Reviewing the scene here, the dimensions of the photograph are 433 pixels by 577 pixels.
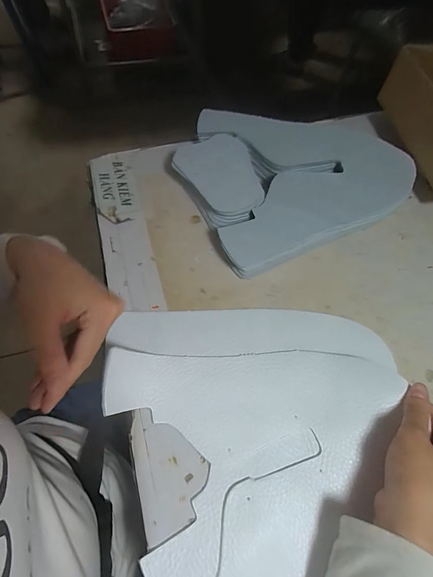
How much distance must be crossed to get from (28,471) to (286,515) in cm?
19.8

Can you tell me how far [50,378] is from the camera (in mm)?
219

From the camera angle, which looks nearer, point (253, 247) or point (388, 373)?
point (388, 373)

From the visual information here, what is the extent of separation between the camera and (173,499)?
0.870ft

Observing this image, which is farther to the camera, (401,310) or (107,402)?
(401,310)

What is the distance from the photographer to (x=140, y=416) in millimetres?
292

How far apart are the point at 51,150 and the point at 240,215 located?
160.6cm

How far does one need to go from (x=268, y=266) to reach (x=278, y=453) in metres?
0.190

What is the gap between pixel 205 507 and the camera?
26.2 cm

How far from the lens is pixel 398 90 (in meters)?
0.438

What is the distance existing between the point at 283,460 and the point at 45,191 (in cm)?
176.3

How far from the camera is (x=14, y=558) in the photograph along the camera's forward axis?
0.169 meters

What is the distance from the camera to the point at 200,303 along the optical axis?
35.0cm

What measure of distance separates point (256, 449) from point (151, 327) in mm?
149

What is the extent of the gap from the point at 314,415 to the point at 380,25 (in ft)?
4.836

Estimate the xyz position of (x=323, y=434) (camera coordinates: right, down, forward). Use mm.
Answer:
(96, 131, 289)

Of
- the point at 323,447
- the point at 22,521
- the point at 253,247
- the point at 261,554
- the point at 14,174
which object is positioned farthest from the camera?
the point at 14,174

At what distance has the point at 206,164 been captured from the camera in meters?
0.392

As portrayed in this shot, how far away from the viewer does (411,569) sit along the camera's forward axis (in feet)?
0.655

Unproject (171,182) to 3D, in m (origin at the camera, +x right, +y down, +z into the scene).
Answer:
(-0.061, -0.142, 0.430)

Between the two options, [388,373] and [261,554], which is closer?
[261,554]

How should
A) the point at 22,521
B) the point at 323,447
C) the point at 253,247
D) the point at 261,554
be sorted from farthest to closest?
the point at 253,247
the point at 323,447
the point at 261,554
the point at 22,521

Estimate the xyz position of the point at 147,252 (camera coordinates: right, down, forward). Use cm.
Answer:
(-8.2, -4.3, 38.0)
